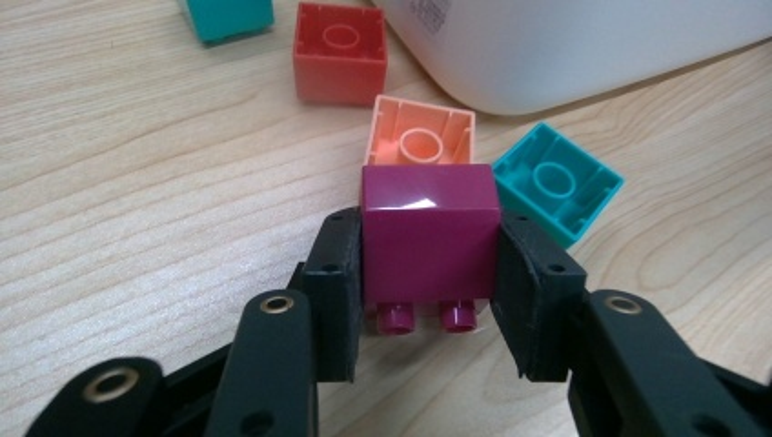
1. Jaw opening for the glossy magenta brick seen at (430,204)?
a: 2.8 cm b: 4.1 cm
a
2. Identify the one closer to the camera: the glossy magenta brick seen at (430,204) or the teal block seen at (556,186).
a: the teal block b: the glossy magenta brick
b
